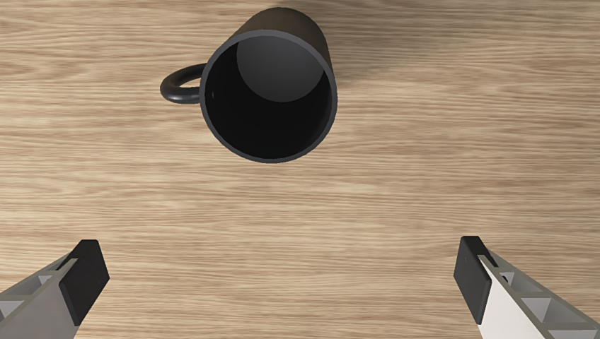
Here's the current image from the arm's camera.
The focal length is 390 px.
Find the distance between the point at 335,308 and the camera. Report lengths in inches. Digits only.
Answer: 17
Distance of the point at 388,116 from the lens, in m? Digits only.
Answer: 0.33
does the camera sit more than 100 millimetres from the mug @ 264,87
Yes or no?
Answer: yes
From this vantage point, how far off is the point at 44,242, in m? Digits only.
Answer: 0.40
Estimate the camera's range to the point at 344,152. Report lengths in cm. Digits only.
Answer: 35
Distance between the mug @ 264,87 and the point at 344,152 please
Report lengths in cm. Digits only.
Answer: 9
